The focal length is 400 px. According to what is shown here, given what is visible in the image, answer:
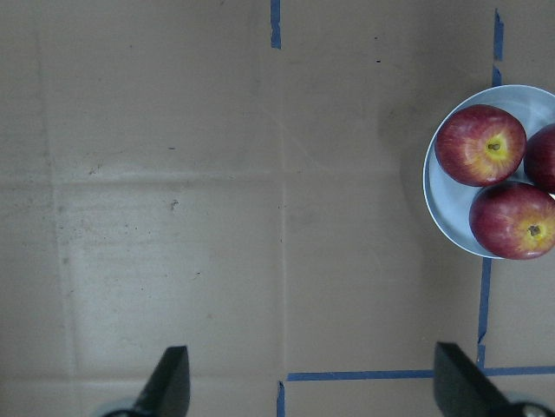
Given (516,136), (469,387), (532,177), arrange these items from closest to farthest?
1. (469,387)
2. (516,136)
3. (532,177)

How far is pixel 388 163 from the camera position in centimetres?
43.6

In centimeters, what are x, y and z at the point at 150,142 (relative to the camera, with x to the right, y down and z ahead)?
(-14.2, -6.8, 42.9)

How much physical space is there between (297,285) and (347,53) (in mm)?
257

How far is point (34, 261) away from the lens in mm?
444

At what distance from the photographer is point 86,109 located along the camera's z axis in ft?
1.390

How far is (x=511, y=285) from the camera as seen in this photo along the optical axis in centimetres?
45.7

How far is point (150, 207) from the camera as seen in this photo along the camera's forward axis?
0.438 metres

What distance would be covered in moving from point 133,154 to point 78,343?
0.228m

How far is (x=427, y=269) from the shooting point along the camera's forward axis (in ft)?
1.486

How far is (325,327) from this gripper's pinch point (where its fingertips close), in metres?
0.313

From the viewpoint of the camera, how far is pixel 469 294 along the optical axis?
458mm

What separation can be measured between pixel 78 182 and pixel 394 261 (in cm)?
35.8

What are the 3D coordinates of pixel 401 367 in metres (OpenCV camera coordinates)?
(0.138, 0.190, 0.468)

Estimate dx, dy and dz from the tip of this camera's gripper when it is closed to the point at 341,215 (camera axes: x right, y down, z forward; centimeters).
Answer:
(5.4, -5.0, 28.4)

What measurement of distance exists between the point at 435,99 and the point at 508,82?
0.261ft

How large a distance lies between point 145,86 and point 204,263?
0.657 feet

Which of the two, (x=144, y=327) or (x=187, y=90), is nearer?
(x=187, y=90)

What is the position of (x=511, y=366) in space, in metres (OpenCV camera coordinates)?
(0.269, 0.189, 0.471)

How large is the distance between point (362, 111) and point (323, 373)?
0.302 metres

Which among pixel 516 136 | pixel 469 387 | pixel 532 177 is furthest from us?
pixel 532 177

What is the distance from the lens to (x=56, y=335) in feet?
1.498

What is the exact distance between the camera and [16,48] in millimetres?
414

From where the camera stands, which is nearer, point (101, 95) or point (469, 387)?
point (469, 387)

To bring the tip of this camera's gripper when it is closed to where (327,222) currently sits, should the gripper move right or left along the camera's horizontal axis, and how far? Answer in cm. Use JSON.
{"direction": "right", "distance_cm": 3.9}

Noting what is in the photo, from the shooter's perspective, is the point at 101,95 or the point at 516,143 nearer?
the point at 516,143

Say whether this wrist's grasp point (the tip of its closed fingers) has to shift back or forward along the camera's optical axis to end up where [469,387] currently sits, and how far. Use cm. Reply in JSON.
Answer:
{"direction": "back", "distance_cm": 4.1}
